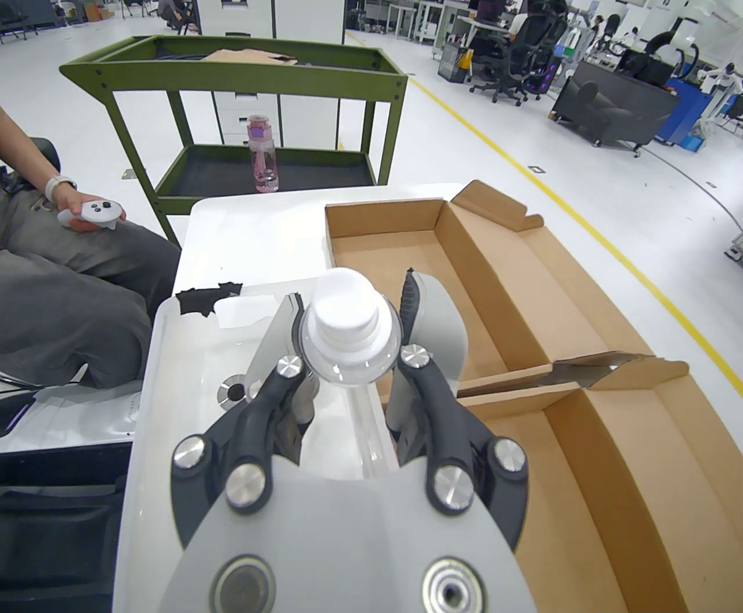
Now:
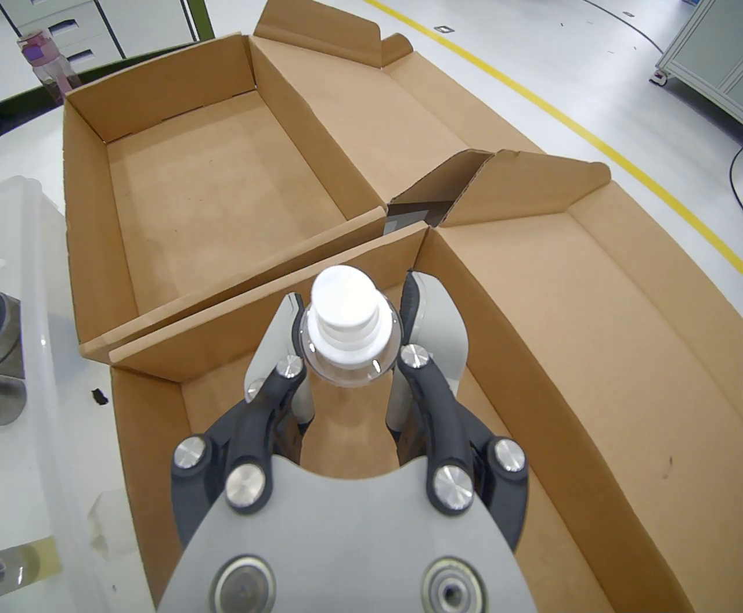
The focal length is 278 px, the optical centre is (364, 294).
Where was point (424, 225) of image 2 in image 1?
[577, 385]
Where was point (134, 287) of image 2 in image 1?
hidden
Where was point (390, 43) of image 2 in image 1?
[530, 219]
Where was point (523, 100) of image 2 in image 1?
[601, 248]
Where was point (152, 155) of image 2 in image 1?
[362, 258]
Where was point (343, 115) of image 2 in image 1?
[515, 284]
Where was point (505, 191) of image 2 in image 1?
[627, 375]
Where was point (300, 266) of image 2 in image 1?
[494, 387]
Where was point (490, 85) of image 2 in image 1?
[572, 228]
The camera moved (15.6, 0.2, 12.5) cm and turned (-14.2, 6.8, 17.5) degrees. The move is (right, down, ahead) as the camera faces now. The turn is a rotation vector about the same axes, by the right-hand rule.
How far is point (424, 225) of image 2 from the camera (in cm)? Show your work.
Same point in image 1: (577, 385)
Lens distortion: too large to triangulate
Depth by eye ≈ 18.7 cm
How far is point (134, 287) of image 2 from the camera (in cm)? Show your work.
Same point in image 1: hidden, so can't triangulate
Depth by eye ≈ 24.4 cm
